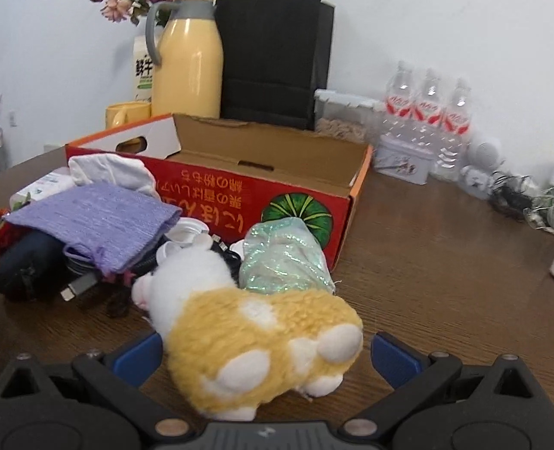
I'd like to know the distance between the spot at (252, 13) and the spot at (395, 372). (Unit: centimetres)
68.8 cm or so.
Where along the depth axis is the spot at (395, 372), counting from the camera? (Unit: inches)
The depth is 4.0 in.
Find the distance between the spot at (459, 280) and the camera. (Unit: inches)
The depth is 11.2 in.
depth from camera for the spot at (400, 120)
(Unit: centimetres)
Estimated at 59.1 cm.
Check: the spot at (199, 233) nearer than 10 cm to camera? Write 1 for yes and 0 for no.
0
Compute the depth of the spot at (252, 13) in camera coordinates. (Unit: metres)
The camera is 0.566 m from the spot at (252, 13).
